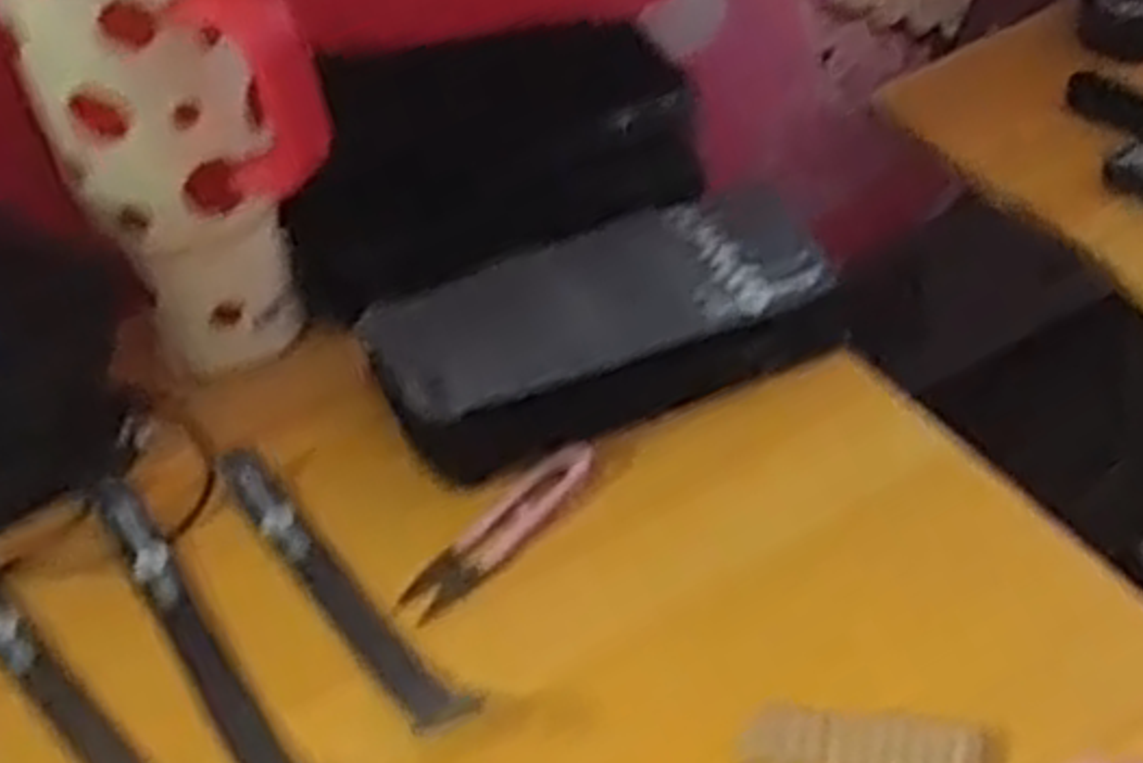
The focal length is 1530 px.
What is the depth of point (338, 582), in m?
0.614
